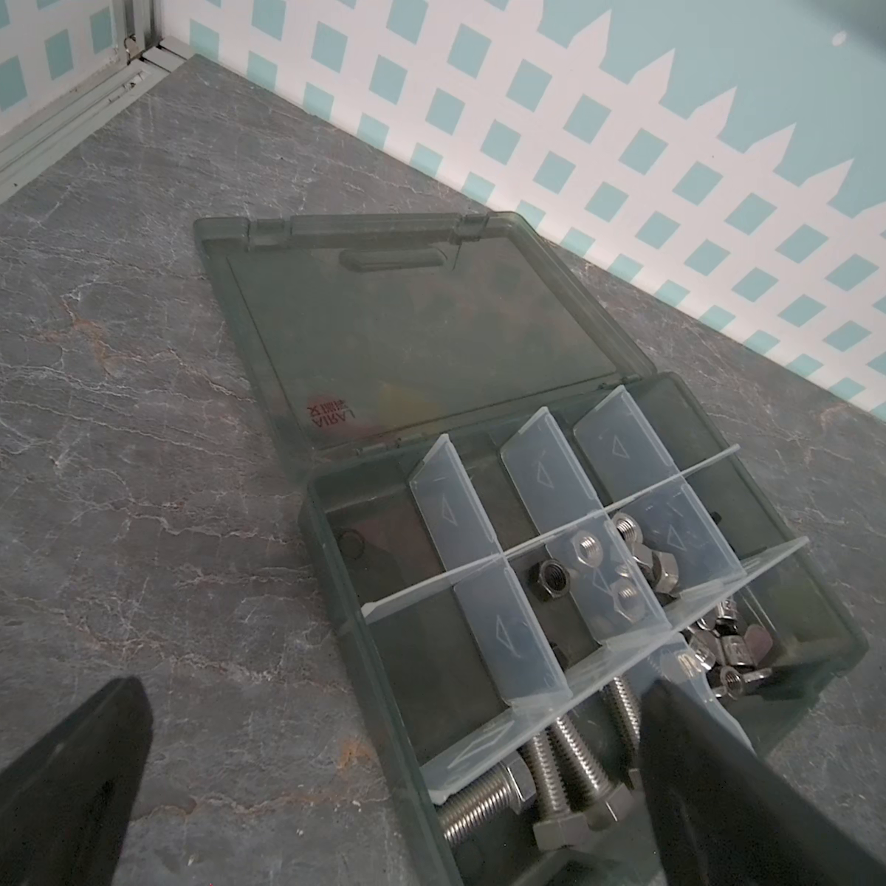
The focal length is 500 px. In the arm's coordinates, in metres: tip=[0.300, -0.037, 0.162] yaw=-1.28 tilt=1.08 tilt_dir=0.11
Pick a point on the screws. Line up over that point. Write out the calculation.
Screws: pixel (548, 779)
Where the gripper would land: (266, 751)
Gap right in the image: about 0.129 m
Gap up in the image: about -0.011 m
Image right, in the arm's axes = (cos(yaw), sin(yaw)) = (cos(-1.28), sin(-1.28)) = (0.287, -0.958)
Image up, in the arm's axes = (-sin(yaw), cos(yaw)) = (0.958, 0.287)
Move = gap right * image right + gap up * image up = 0.129 * (0.287, -0.958) + (-0.011) * (0.958, 0.287) = (0.026, -0.127) m
Target = tip + move = (0.300, -0.037) + (0.026, -0.127) = (0.326, -0.164) m
Distance to move = sqrt(0.026^2 + (-0.127)^2) = 0.130 m
Lined up already (within 0.02 m)? 0.130 >= 0.02, so no
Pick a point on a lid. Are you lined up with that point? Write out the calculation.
Lid: pixel (421, 329)
Where the gripper would land: (266, 751)
Gap right in the image: about 0.082 m
Gap up in the image: about 0.253 m
Image right, in the arm's axes = (cos(yaw), sin(yaw)) = (cos(-1.28), sin(-1.28)) = (0.287, -0.958)
Image up, in the arm's axes = (-sin(yaw), cos(yaw)) = (0.958, 0.287)
Move = gap right * image right + gap up * image up = 0.082 * (0.287, -0.958) + 0.253 * (0.958, 0.287) = (0.266, -0.006) m
Target = tip + move = (0.300, -0.037) + (0.266, -0.006) = (0.566, -0.043) m
Distance to move = sqrt(0.266^2 + (-0.006)^2) = 0.266 m
Lined up (within 0.02 m)? 0.266 >= 0.02, so no
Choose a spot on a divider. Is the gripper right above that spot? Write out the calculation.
Divider: pixel (689, 613)
Where the gripper would land: (266, 751)
Gap right in the image: about 0.208 m
Gap up in the image: about 0.058 m
Image right, in the arm's axes = (cos(yaw), sin(yaw)) = (cos(-1.28), sin(-1.28)) = (0.287, -0.958)
Image up, in the arm's axes = (-sin(yaw), cos(yaw)) = (0.958, 0.287)
Move = gap right * image right + gap up * image up = 0.208 * (0.287, -0.958) + 0.058 * (0.958, 0.287) = (0.115, -0.183) m
Target = tip + move = (0.300, -0.037) + (0.115, -0.183) = (0.415, -0.220) m
Distance to move = sqrt(0.115^2 + (-0.183)^2) = 0.216 m
Lined up (within 0.02 m)? 0.216 >= 0.02, so no
